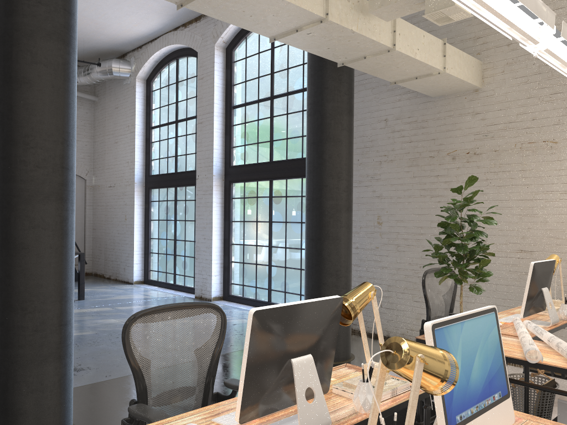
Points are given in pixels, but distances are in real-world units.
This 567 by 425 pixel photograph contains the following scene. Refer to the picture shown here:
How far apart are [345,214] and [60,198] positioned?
2974 millimetres

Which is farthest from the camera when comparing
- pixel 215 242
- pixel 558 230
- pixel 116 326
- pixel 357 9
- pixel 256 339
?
pixel 215 242

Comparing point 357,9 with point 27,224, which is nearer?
point 27,224

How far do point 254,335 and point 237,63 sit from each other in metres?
8.13

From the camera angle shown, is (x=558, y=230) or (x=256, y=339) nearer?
(x=256, y=339)

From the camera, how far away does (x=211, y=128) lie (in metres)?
9.10

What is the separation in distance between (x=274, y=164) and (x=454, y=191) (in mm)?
5242

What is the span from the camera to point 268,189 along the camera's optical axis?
843 cm

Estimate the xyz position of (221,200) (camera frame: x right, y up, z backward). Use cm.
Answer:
(-116, 38, -919)

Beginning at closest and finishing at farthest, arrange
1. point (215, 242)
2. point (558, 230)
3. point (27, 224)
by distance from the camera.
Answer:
point (27, 224), point (558, 230), point (215, 242)

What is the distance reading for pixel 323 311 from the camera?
1.91 meters

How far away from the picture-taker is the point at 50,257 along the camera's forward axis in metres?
3.19

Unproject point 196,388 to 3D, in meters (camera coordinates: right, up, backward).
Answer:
(-0.45, -0.88, -2.56)

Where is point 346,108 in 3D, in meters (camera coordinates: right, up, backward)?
(0.68, 1.21, -5.29)

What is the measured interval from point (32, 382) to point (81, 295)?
20.6ft

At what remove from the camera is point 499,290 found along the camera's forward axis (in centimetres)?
529

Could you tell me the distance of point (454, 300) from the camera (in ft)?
14.7

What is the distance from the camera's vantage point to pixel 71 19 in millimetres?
3321

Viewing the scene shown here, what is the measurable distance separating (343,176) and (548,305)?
2.37 m

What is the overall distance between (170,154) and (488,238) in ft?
24.1

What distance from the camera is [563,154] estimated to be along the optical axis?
4854 millimetres

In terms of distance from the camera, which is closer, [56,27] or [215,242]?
[56,27]

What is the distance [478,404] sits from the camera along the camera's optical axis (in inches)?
63.0
